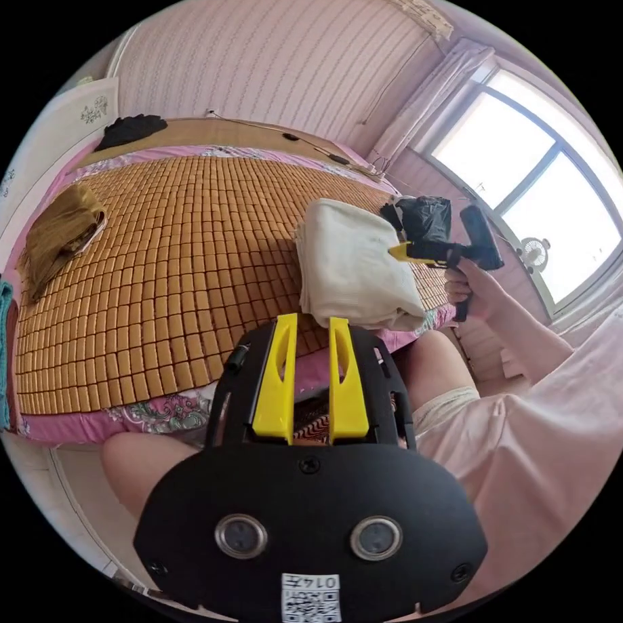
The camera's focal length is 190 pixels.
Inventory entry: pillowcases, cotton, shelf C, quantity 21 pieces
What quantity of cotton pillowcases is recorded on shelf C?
The recorded quantity is 21 pieces.
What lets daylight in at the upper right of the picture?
Window
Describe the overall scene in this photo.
A fisheye view shows a bedroom with a bed covered by a brown tiled mat over pink patterned bedding, with folded and crumpled cloth items lying on it. A person in a pale pink top holds a black and yellow gripper at the right, while another gripper with yellow jaws fills the bottom foreground. Light comes in through a window beside pale curtains.
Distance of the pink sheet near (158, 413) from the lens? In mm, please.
191 mm
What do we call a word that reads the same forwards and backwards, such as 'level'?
A word that reads the same in both directions is called a palindrome.
